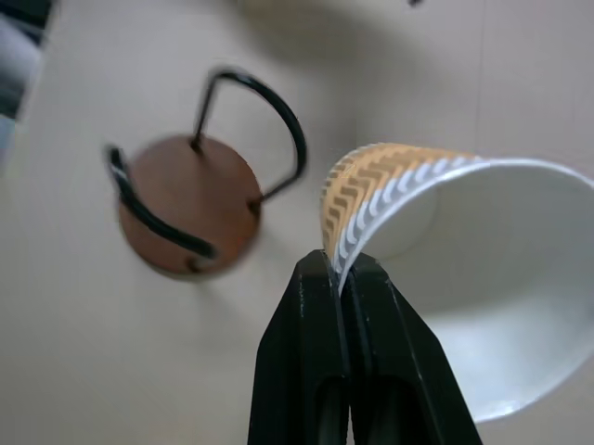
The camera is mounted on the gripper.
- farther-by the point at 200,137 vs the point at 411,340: 21.7 centimetres.
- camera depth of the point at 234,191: 28.5 centimetres.
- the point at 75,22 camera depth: 26.4 centimetres.
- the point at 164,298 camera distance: 25.9 centimetres.
